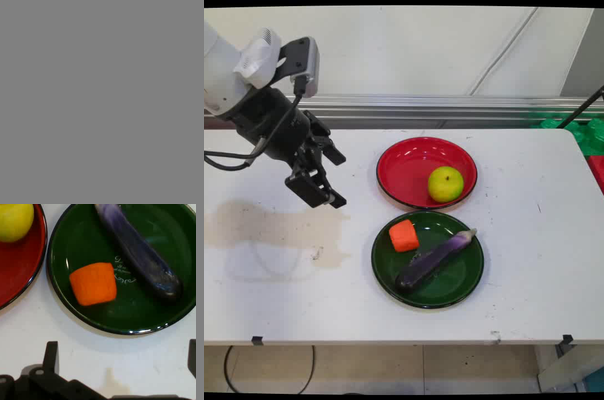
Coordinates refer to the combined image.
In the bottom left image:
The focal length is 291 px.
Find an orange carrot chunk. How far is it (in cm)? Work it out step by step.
Location: (93, 283)
Edges: (71, 288), (115, 279)
Size in pixels = √((115 − 71)² + (288 − 279)²) = 45 px
Real size ≈ 6.0 cm
Depth = focal length × real size / size in pixels = 291 × 6.0 / 45 = 38.8 cm
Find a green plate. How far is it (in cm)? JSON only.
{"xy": [184, 240], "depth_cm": 43.5}
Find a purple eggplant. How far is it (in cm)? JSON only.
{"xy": [135, 245], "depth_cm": 40.5}
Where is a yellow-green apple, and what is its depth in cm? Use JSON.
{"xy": [4, 210], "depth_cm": 39.7}
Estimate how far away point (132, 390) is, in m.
0.40
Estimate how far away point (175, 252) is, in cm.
43.7
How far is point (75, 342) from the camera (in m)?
0.42
